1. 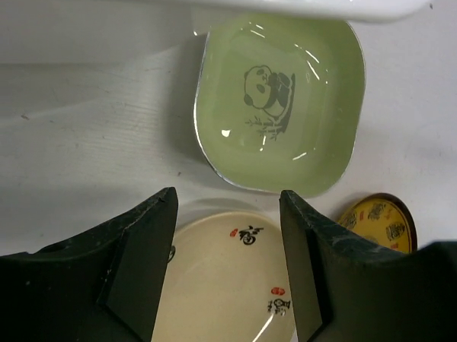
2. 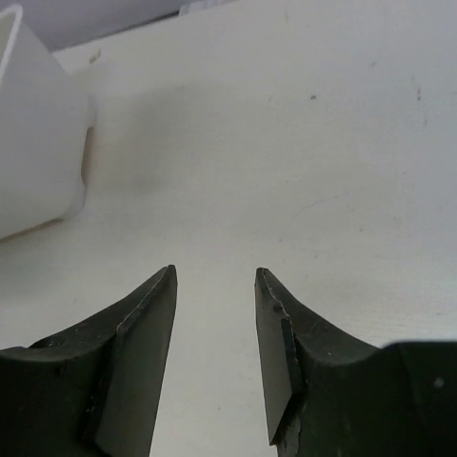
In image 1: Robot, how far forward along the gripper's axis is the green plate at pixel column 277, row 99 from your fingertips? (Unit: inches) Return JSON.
{"answer_in": 4.5}
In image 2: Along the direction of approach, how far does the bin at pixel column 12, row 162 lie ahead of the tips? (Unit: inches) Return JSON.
{"answer_in": 9.5}
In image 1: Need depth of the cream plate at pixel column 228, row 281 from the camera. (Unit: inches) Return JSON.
{"answer_in": 9.1}
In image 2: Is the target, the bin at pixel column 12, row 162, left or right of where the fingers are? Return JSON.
{"answer": "left"}
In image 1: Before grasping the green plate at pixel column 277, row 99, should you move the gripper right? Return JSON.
{"answer": true}
